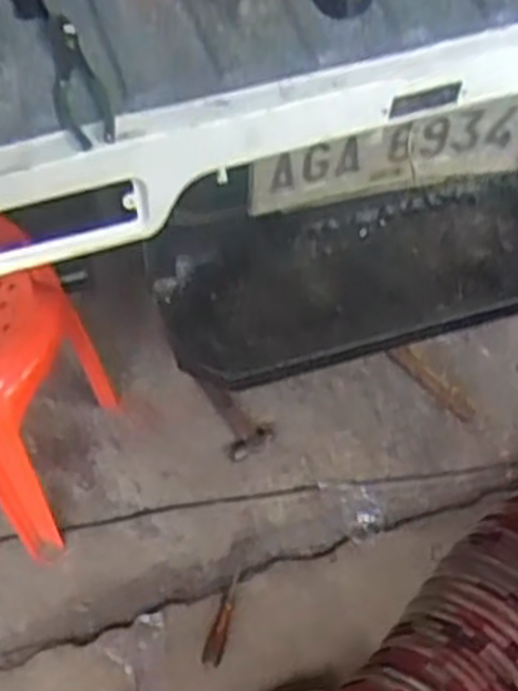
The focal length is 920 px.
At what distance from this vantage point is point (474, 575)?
13.88 inches

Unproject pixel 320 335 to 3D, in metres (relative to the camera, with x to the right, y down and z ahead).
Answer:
(0.079, -0.011, 1.178)

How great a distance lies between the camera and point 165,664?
51.54 inches

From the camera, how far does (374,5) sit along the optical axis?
3.418ft

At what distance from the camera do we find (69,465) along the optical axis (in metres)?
1.492

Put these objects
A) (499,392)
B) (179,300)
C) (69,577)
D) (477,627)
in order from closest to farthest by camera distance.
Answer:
(477,627)
(179,300)
(69,577)
(499,392)

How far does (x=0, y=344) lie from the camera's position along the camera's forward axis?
3.757 feet

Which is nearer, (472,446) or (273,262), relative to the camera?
(273,262)

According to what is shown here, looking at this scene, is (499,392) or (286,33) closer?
(286,33)

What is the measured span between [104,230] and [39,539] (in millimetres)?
573

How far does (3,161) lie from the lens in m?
0.956

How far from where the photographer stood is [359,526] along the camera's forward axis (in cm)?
144.9

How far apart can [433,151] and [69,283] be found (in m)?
0.527

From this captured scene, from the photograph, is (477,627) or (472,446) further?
(472,446)

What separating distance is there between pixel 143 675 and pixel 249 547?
268 millimetres

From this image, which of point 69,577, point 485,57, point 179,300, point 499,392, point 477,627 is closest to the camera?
point 477,627

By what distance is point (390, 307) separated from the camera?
1196mm

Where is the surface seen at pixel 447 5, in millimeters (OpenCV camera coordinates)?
(206, -366, 1062)

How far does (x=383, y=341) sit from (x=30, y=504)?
0.576 m

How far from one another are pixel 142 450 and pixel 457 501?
0.529 metres

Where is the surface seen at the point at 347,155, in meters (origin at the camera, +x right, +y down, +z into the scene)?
(0.110, -0.232, 1.182)

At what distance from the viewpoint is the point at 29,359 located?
1171 mm

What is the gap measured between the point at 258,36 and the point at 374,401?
27.71 inches
